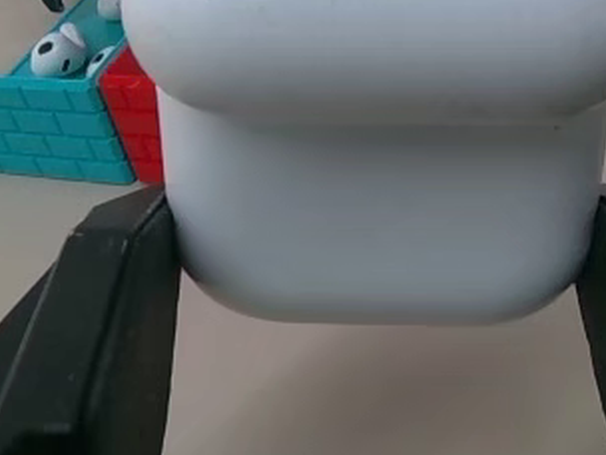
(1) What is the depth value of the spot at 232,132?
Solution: Roughly 8.1 cm.
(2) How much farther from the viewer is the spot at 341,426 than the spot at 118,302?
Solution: Roughly 6.2 cm.
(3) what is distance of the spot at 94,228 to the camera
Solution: Roughly 8.2 cm.
